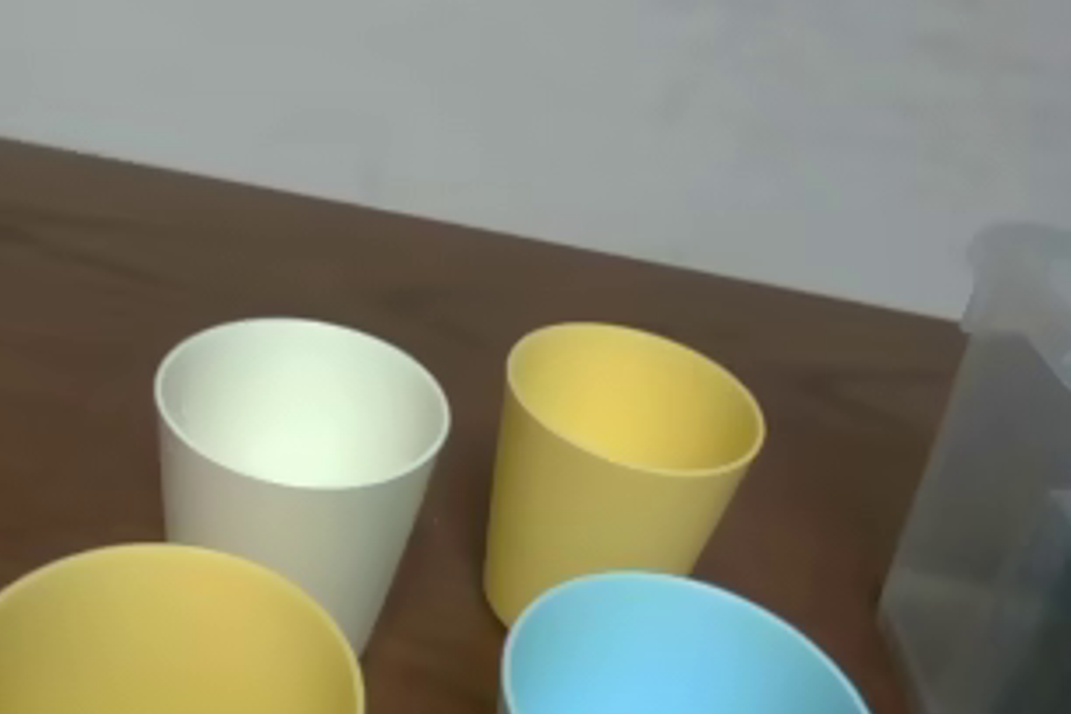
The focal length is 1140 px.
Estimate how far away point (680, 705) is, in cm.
26.8
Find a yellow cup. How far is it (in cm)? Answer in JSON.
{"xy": [635, 421], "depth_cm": 35.8}
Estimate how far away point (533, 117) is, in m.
0.563
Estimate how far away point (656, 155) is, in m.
0.567
